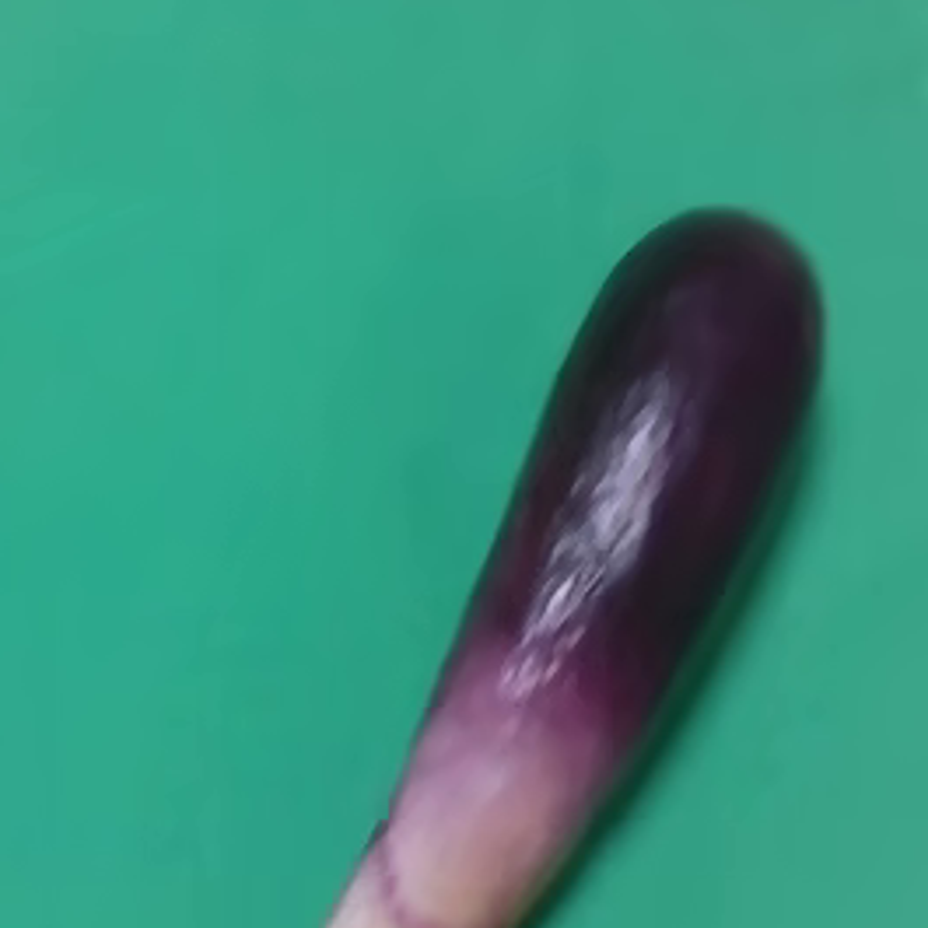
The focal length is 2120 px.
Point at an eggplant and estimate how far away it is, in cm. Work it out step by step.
Position in the image: (590, 614)
Opposite edges: (457, 642), (649, 727)
Size in pixels = √((649 - 457)² + (727 - 642)²) = 210 px
Actual size ≈ 3.4 cm
Depth = focal length · actual size / size in pixels = 2120 · 3.4 / 210 = 34.3 cm
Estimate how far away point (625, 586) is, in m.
0.34
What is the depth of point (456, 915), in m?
0.34
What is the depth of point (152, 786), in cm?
36.5
